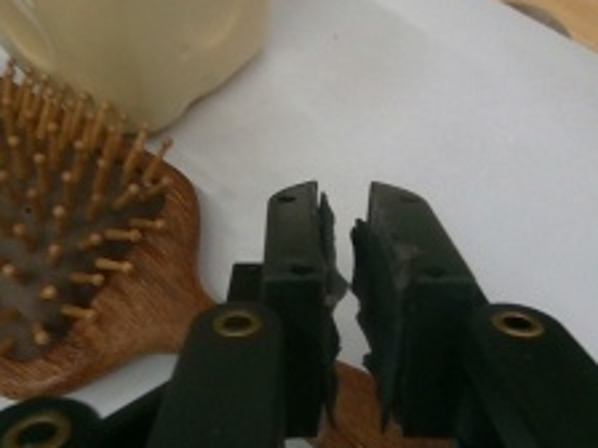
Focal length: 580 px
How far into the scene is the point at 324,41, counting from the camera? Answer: The point at 324,41 has a depth from the camera of 23.8 centimetres.
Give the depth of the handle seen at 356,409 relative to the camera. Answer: In this image, the depth of the handle seen at 356,409 is roughly 15.2 centimetres.
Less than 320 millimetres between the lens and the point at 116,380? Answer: Yes
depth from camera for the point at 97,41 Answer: Along the camera's viewing axis, the point at 97,41 is 15.6 centimetres out.
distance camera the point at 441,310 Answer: Seen from the camera, the point at 441,310 lies at a depth of 7.6 centimetres.
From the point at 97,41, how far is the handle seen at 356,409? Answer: Straight-line distance, the point at 97,41 to the handle seen at 356,409: 12.1 centimetres.
